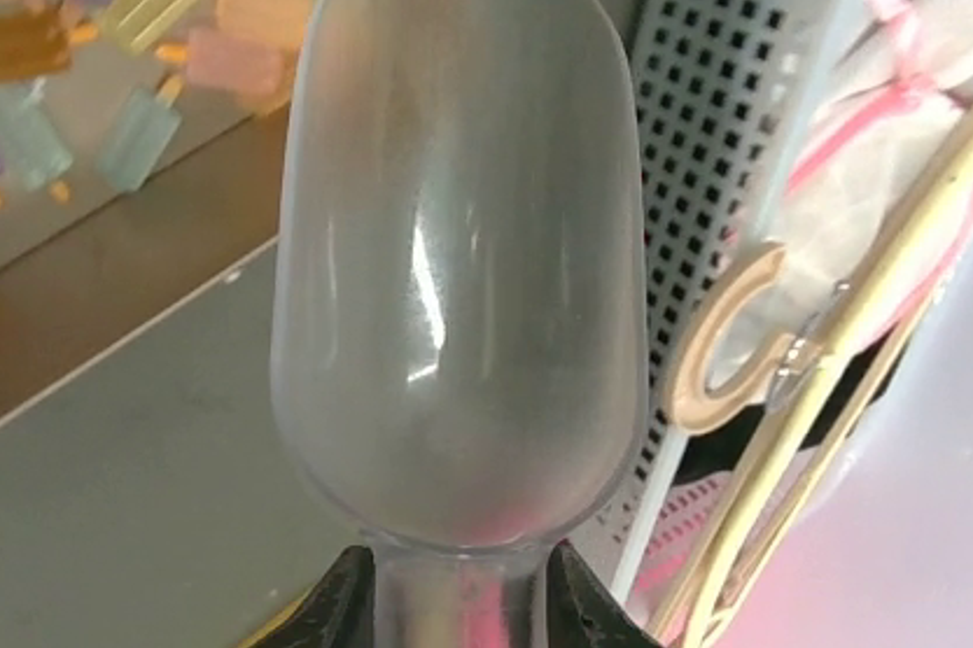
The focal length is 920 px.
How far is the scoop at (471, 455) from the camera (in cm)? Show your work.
Physical size ≈ 5.3 cm
Opposite edges: (295, 455), (631, 455)
Apparent size = 631 - 295 = 336 px
Distance = focal length · physical size / apparent size = 920 · 5.3 / 336 = 14.5 cm
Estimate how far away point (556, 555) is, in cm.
13.7
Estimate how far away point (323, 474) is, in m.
0.14
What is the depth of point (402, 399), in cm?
13.9
